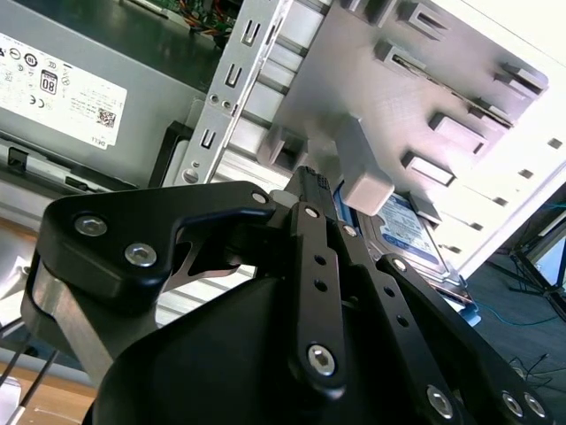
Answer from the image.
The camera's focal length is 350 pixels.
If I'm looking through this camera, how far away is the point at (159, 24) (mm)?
284 millimetres
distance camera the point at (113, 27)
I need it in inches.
8.6 inches
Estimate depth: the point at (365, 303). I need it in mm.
94 millimetres
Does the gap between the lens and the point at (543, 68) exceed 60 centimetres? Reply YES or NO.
NO
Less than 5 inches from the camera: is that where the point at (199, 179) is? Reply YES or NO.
NO
